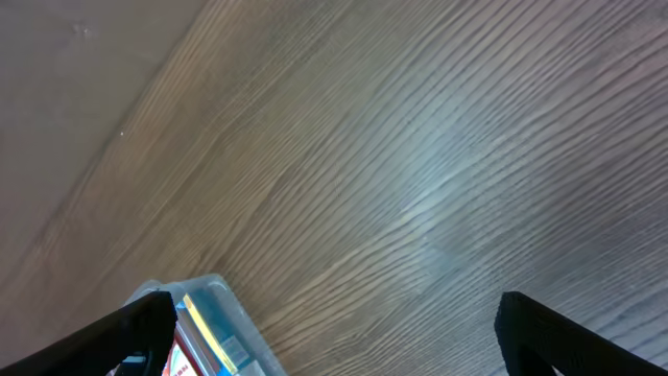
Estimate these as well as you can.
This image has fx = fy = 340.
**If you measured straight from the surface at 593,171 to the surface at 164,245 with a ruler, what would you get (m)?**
~0.511 metres

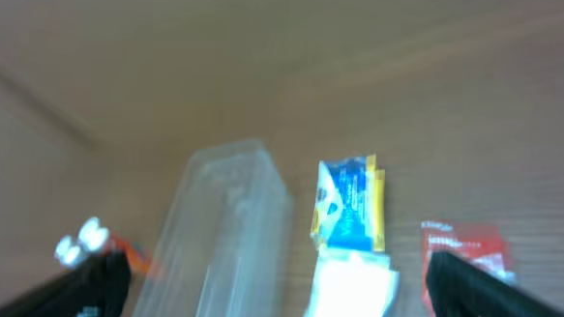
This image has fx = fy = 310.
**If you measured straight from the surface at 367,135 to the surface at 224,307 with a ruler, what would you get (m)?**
~0.316 metres

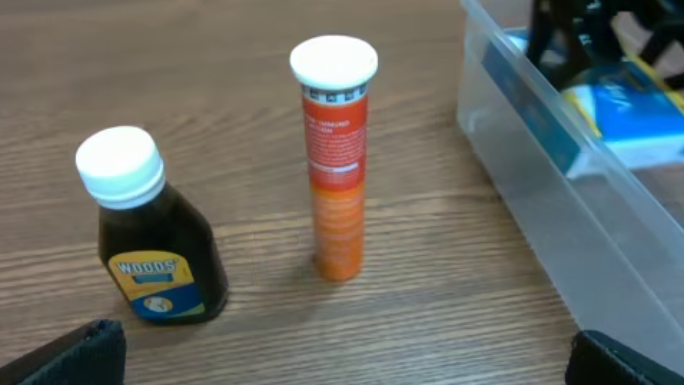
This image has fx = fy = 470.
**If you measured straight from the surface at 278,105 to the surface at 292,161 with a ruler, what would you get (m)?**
~0.073 metres

